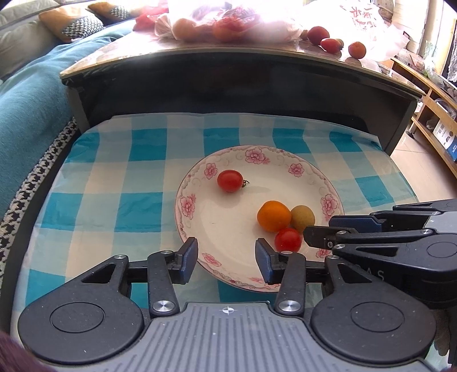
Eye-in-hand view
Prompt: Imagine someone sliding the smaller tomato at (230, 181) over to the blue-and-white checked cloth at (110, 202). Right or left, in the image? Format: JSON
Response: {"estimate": "left"}

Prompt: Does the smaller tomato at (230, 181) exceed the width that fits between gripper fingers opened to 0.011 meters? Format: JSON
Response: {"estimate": true}

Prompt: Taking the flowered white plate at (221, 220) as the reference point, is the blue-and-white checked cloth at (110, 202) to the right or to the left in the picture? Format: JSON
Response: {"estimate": "left"}

